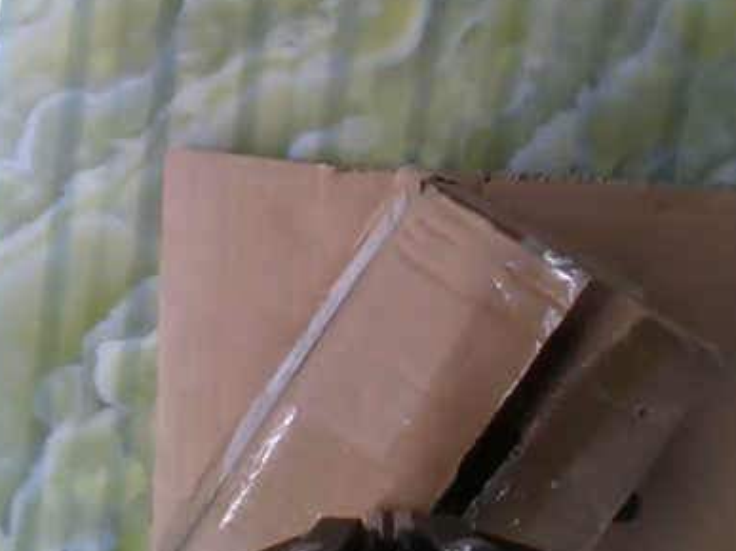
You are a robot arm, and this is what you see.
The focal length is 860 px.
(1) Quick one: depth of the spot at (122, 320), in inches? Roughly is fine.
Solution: It's about 16 inches away.
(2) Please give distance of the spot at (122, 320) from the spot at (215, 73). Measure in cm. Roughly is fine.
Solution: Straight line: 13 centimeters.
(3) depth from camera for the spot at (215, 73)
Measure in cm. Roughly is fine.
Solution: Approximately 40 centimeters.
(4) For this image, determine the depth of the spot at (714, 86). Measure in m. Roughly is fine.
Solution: Depth: 0.39 meters.
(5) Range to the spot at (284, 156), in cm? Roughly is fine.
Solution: Estimated at 40 centimeters.
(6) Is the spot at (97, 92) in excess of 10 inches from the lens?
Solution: Yes
